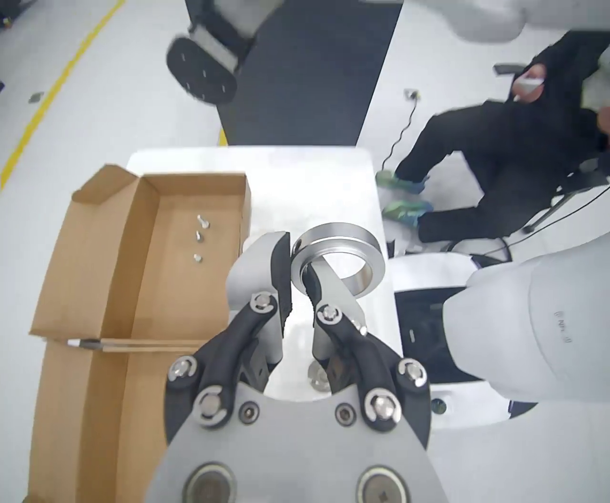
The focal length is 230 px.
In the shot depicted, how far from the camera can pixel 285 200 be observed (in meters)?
0.509

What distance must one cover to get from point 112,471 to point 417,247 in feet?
4.341

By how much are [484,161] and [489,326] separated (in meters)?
0.896

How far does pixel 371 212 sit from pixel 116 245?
0.510 meters

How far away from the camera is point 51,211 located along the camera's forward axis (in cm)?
125.4

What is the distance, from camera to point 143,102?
1583 millimetres

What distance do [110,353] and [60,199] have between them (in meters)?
1.534

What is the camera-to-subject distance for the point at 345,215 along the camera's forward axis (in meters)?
0.501

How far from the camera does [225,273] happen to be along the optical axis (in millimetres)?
448

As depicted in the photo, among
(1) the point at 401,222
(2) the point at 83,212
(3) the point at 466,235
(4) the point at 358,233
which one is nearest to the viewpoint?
(4) the point at 358,233

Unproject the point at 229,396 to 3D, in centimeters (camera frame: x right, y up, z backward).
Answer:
(-1.9, -3.8, -6.1)

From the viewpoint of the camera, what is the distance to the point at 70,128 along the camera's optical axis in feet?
4.845

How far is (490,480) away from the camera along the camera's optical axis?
0.908 meters

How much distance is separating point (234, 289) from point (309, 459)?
0.204 ft

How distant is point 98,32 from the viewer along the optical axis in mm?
1910

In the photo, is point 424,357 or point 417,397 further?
point 424,357

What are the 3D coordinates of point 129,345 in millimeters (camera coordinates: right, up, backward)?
(-261, -141, -343)

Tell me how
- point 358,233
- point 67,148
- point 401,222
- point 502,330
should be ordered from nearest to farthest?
1. point 358,233
2. point 502,330
3. point 401,222
4. point 67,148

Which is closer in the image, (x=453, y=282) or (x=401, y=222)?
(x=453, y=282)

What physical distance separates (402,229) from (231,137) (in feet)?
3.534

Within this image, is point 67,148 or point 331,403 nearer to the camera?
point 331,403

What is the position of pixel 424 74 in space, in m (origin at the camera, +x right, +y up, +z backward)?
(1.059, 1.501, -1.793)

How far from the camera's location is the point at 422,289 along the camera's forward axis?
807 millimetres
